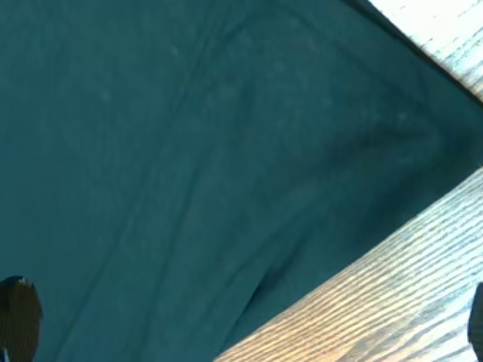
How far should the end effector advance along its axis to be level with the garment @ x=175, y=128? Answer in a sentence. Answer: Ignoring sideways offset, the garment @ x=175, y=128 is ahead of the fingertips along the tool axis by 172 mm.
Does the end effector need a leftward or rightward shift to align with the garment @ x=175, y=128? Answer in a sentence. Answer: For alignment with the garment @ x=175, y=128, the direction of travel is left.
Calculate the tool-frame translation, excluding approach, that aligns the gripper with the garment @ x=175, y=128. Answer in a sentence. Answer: In the gripper frame, pointing the fingers straight at the garment @ x=175, y=128 calls for a shift of 47 mm to the left and 38 mm down.
